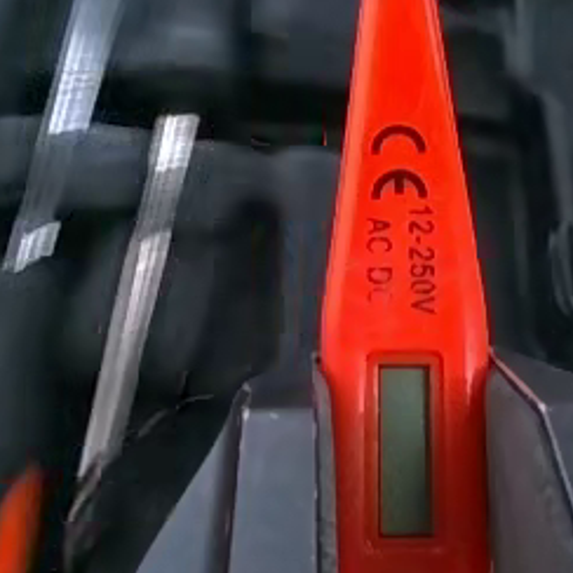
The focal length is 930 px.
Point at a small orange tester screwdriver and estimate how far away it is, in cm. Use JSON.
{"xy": [402, 315], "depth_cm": 9.3}
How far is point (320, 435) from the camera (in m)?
0.080
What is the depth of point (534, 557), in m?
0.073
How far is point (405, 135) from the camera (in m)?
0.096
